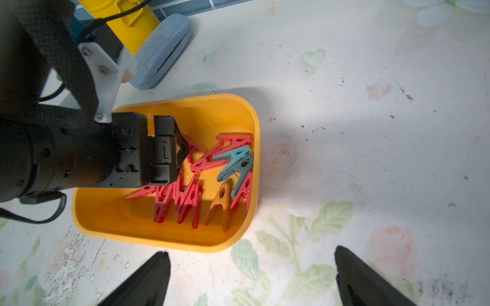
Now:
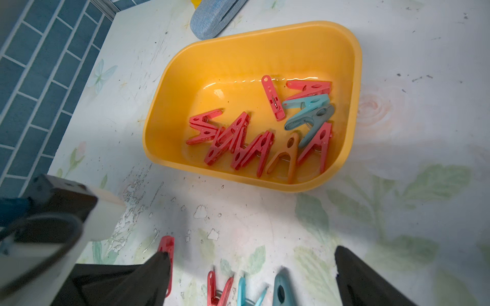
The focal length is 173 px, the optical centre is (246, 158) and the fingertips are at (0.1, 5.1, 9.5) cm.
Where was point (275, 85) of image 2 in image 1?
[208, 138]
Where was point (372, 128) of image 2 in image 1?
[287, 173]
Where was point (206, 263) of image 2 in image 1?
out of view
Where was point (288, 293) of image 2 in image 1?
out of view
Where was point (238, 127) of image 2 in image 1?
[176, 181]
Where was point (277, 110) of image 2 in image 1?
[209, 164]
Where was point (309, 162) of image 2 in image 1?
[241, 208]
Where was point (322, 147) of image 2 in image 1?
[247, 194]
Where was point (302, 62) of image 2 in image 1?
[226, 120]
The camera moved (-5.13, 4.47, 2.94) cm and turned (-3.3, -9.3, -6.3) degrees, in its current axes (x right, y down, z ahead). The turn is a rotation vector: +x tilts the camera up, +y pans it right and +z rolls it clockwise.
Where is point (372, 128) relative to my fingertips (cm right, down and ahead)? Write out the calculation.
Same point in image 1: (287, 173)
Lens distortion: small
Corrected for the turn = (287, 173) rotated by (3.3, 9.3, 6.3) degrees = (316, 170)
Disparity in x = 316 − 372 = -56 px
Pixels from centre = 316 − 246 = 70 px
Depth = (focal length × move right − pixels from centre × move ahead) ÷ disparity = (173 × (-5.13) − 70 × 2.94) ÷ (-56) = (-887.49 − 205.8) ÷ (-56) = -1093.29 ÷ (-56) = 19.5 cm
Right of the camera ≈ 14.2 cm
Down from the camera ≈ -3.1 cm
Offset = (right, down, depth) − fingertips = (14.2, -3.1, 19.5) − (0.1, 5.1, 9.5) = (14.1, -8.2, 10.0) cm
Would closing now pinch that exact spot? no
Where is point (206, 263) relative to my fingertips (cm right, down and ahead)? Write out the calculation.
Same point in image 1: out of view, so can't triangulate
Depth ≈ 22.2 cm
Right of the camera ≈ -5.2 cm
Down from the camera ≈ 12.6 cm
Offset = (right, down, depth) − fingertips = (-5.2, 12.6, 22.2) − (0.1, 5.1, 9.5) = (-5.3, 7.5, 12.7) cm
Would closing now pinch that exact spot? no
